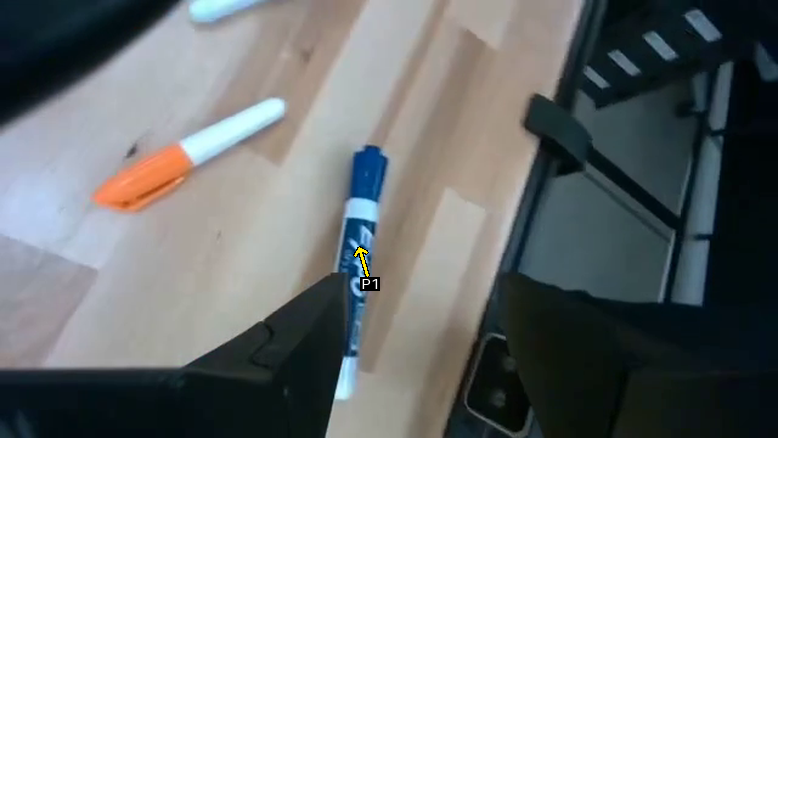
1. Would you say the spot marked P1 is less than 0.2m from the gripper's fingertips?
yes
